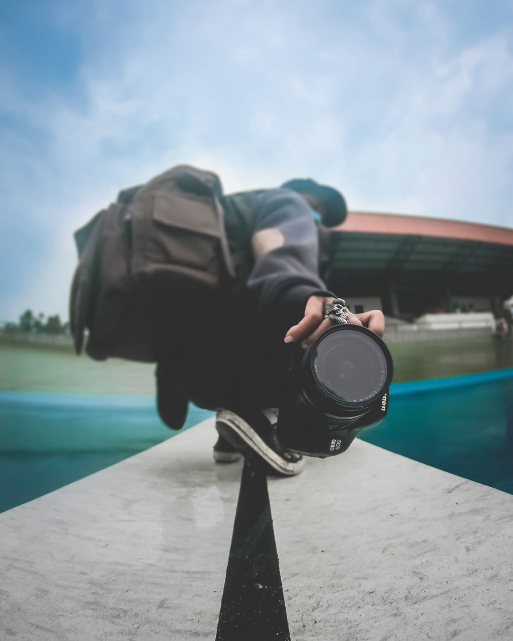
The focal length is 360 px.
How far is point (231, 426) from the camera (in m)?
0.666
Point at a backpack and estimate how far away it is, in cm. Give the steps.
Pixel: (149, 265)
Edges: (87, 353), (210, 172)
Span in pixels = √((210 - 87)² + (353 - 172)²) = 219 px
Actual span ≈ 49.5 cm
Distance = focal length × actual span / span in pixels = 360 × 49.5 / 219 = 81.4 cm
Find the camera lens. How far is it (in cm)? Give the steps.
Pixel: (351, 366)
Edges: (320, 338), (380, 391)
Span in pixels = √((380 - 320)² + (391 - 338)²) = 80 px
Actual span ≈ 7.7 cm
Distance = focal length × actual span / span in pixels = 360 × 7.7 / 80 = 34.6 cm
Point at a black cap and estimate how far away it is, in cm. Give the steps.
Pixel: (324, 197)
Edges: (294, 178), (345, 217)
Span in pixels = √((345 - 294)² + (217 - 178)²) = 64 px
Actual span ≈ 21.0 cm
Distance = focal length × actual span / span in pixels = 360 × 21.0 / 64 = 118.1 cm
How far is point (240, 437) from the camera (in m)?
0.662
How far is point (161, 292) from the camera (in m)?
0.804
